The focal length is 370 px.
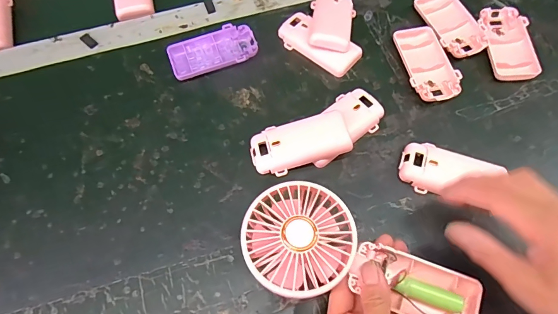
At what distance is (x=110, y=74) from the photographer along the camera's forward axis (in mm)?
408

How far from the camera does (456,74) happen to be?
384 mm

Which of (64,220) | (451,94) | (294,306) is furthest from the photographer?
(451,94)

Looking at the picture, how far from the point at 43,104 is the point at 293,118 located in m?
0.264

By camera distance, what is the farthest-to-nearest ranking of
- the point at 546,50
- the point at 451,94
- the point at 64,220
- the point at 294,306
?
the point at 546,50 > the point at 451,94 > the point at 64,220 > the point at 294,306

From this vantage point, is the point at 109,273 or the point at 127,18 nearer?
the point at 109,273

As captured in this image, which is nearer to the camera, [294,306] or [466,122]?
[294,306]

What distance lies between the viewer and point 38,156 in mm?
363

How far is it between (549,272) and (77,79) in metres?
0.453

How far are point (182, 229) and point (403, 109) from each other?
0.824 ft

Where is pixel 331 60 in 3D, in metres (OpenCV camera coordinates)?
(0.056, -0.105, 0.399)

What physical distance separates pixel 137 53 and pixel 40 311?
0.895 ft

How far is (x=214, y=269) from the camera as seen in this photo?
319 mm

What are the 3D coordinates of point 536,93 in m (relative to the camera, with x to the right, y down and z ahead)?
(0.269, -0.066, 0.386)

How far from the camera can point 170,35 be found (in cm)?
42.9

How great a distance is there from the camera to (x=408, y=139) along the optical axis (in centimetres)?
36.8

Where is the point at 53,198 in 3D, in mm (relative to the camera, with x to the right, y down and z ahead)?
(-211, 39, 345)

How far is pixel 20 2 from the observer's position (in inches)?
18.33

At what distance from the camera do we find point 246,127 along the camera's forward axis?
378 mm

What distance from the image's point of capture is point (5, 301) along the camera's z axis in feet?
1.003

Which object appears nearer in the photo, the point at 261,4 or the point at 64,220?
the point at 64,220

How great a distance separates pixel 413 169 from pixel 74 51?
1.268 ft

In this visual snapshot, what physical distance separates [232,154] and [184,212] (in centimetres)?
7.2
